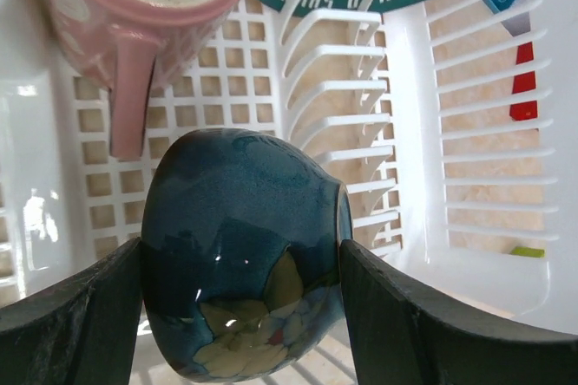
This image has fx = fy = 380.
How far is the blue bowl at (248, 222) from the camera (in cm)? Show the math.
Real size ≈ 7.1 cm
Opposite edges: (142, 254), (337, 254)
Size in pixels = 337 - 142 = 195 px
Depth = focal length * real size / size in pixels = 380 * 7.1 / 195 = 13.8 cm
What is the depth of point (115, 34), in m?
0.145
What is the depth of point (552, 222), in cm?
26.1
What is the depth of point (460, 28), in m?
0.301
